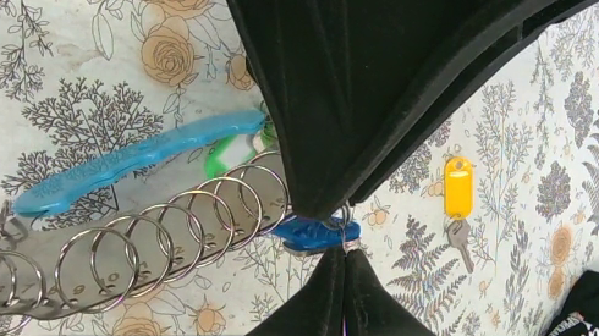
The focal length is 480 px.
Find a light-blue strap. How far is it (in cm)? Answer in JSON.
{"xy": [51, 196], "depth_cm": 19.8}
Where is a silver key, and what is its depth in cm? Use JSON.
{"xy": [459, 230], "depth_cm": 38.4}
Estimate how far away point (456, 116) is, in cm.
36.9
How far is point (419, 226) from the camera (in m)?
0.36
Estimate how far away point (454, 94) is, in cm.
12.2
